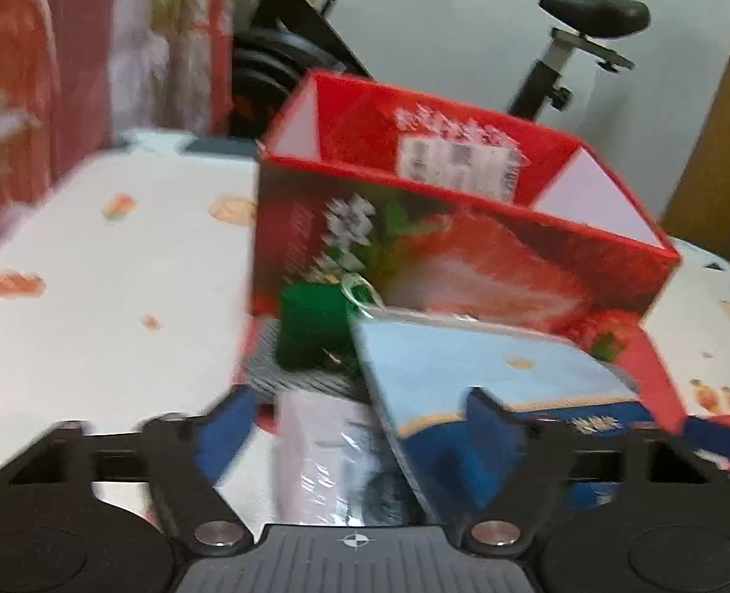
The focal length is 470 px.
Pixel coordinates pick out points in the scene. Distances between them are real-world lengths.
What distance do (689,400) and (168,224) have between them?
50.9 cm

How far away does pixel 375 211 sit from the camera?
10.79 inches

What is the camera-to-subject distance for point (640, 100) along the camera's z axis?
2.851 ft

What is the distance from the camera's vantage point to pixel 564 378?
0.730ft

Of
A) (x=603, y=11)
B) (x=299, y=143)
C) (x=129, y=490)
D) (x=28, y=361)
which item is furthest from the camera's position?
(x=603, y=11)

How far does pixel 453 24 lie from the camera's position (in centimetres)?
103.4

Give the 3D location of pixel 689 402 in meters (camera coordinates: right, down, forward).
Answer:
(0.300, 0.101, 0.352)

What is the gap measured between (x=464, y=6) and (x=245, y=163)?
84.5 cm

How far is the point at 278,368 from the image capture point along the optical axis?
273mm

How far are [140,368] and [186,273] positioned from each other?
0.331 feet

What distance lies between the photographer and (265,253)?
0.298 metres

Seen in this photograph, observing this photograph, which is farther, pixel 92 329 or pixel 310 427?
pixel 92 329

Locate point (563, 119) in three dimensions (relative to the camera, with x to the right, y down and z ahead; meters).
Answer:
(0.560, -0.494, 1.174)

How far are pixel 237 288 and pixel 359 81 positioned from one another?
0.237 meters

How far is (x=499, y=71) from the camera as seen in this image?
1.096m

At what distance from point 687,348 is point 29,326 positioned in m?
0.602

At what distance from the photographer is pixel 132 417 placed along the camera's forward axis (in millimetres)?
249

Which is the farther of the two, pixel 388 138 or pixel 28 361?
pixel 388 138

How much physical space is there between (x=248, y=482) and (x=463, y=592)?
21.5 centimetres

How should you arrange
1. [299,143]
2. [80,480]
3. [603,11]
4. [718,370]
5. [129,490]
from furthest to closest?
[603,11] → [718,370] → [299,143] → [129,490] → [80,480]

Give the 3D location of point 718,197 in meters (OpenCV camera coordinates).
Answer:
(0.637, -0.172, 0.656)

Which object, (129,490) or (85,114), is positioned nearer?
(129,490)

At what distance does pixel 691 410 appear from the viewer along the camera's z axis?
34.4cm
